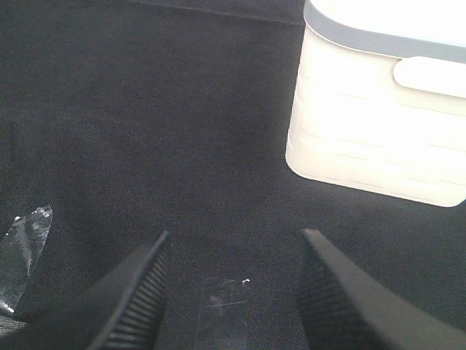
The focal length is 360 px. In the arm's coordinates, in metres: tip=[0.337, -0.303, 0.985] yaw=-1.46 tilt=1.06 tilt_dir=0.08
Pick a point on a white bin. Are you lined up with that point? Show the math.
White bin: at (378, 109)
Where the gripper would land if lowered straight down: below the image
Offset right in the image ≈ 0.140 m
Offset up in the image ≈ 0.189 m
Image right, in the arm's axes = (cos(yaw), sin(yaw)) = (cos(-1.46), sin(-1.46)) = (0.111, -0.994)
Image up, in the arm's axes = (-sin(yaw), cos(yaw)) = (0.994, 0.111)
Move = offset right × image right + offset up × image up = 0.140 × (0.111, -0.994) + 0.189 × (0.994, 0.111) = (0.203, -0.118) m
Goal = tip + move = (0.337, -0.303) + (0.203, -0.118) = (0.540, -0.421) m
Distance to move = √(0.203² + (-0.118)²) = 0.235 m
Lined up (within 0.02 m)? 0.235 ≥ 0.02, so no
